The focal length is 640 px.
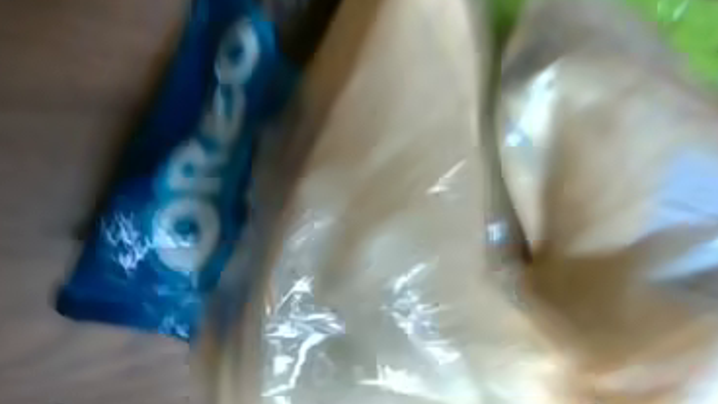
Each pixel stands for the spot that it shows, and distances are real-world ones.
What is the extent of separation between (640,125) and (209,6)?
12.4 centimetres

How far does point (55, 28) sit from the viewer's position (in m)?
0.185

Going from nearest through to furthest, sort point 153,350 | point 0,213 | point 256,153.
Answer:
point 256,153, point 0,213, point 153,350

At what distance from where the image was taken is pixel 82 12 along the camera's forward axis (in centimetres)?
18.4

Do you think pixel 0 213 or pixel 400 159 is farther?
pixel 0 213

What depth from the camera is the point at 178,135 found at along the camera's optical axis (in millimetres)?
185

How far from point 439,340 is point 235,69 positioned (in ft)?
0.302

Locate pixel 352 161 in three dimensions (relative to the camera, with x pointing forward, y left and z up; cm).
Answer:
(15.9, 0.2, 1.0)

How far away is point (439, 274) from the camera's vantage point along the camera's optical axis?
163mm

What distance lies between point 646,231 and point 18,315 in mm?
213

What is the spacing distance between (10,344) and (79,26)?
0.126 meters

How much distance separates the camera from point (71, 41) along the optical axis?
18.7 cm

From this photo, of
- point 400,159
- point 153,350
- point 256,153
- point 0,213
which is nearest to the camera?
point 400,159

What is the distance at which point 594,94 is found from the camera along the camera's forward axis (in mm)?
171

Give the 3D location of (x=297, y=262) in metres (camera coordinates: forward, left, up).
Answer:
(0.160, 0.016, -0.015)

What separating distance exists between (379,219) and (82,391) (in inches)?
6.44

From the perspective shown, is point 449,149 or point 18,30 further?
point 18,30

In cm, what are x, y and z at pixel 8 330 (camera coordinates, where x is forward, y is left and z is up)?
(22.9, 13.2, -4.9)

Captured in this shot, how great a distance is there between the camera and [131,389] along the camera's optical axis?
252 millimetres

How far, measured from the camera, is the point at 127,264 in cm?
19.6

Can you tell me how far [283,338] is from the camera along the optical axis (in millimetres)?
161

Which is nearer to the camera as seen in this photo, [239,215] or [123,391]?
[239,215]

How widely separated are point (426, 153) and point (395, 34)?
3.0 cm
